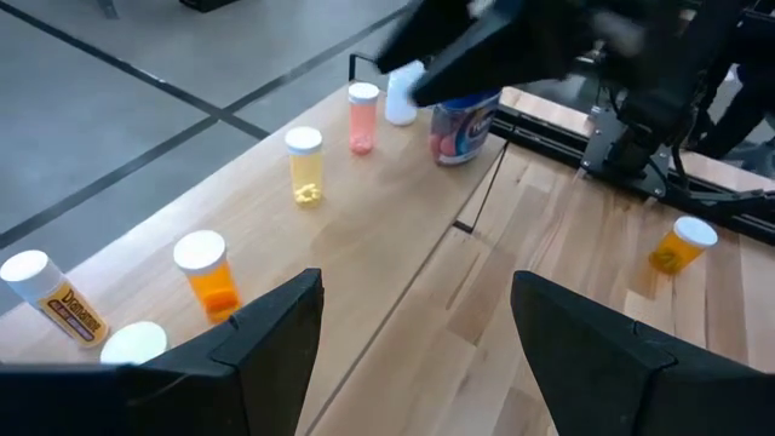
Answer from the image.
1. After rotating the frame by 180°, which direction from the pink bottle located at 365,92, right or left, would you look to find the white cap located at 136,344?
Right.
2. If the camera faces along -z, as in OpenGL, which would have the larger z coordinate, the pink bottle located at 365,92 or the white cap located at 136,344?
The white cap.
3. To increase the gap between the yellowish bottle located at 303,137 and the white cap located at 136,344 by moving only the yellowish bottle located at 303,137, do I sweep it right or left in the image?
Right.
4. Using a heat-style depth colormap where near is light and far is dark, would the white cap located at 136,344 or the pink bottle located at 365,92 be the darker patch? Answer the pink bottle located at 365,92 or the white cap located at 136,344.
The pink bottle.
